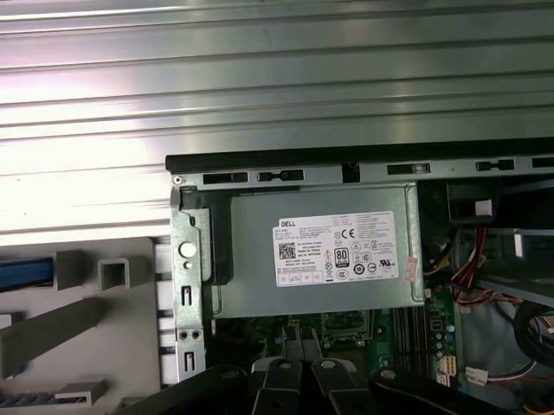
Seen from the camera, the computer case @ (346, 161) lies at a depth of 20.8 centimetres.
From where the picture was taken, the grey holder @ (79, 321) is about 32.9 centimetres away.
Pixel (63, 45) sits 38.0 centimetres from the camera.
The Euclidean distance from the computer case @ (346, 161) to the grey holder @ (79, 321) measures 29.7 centimetres.
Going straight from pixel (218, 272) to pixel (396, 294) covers 11.2 centimetres.
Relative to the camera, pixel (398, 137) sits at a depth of 38.3 centimetres.
